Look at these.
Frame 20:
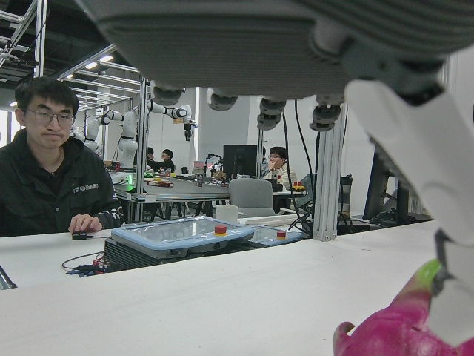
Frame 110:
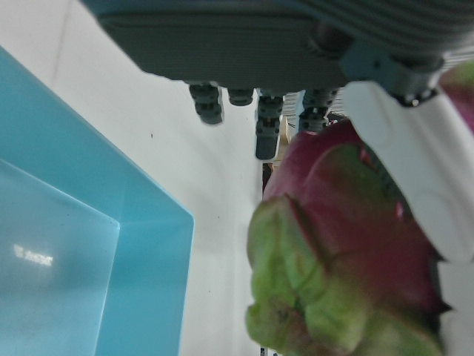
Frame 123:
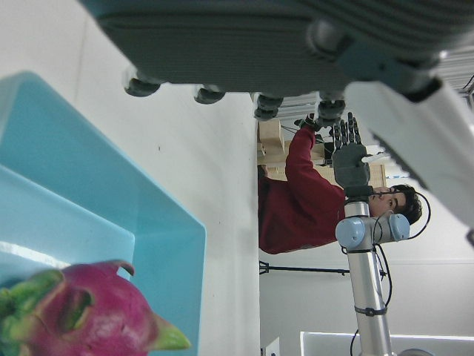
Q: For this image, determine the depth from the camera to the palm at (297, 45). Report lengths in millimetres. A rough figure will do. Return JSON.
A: {"answer_mm": 83}
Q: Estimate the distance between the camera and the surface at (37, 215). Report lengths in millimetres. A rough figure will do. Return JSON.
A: {"answer_mm": 312}
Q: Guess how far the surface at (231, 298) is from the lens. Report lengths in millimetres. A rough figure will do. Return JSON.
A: {"answer_mm": 975}
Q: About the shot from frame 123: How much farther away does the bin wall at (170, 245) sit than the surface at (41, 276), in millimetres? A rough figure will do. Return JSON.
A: {"answer_mm": 188}
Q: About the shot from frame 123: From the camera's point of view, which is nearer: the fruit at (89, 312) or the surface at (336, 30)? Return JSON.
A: {"answer": "surface at (336, 30)"}
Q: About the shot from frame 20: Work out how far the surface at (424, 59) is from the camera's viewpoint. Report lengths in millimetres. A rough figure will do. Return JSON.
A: {"answer_mm": 72}
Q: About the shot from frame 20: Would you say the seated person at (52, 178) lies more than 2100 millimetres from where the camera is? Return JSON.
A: {"answer": false}
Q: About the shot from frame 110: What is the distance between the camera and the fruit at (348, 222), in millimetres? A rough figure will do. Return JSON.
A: {"answer_mm": 102}
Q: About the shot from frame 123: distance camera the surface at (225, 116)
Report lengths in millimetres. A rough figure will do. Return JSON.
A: {"answer_mm": 1041}
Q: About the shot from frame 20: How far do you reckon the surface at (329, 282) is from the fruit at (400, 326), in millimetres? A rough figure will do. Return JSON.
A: {"answer_mm": 383}
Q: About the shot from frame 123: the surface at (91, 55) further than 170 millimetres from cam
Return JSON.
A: {"answer": true}
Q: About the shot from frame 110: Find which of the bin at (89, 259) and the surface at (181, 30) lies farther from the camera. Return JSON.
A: {"answer": "bin at (89, 259)"}
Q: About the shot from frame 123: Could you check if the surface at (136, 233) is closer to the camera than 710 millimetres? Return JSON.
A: {"answer": true}
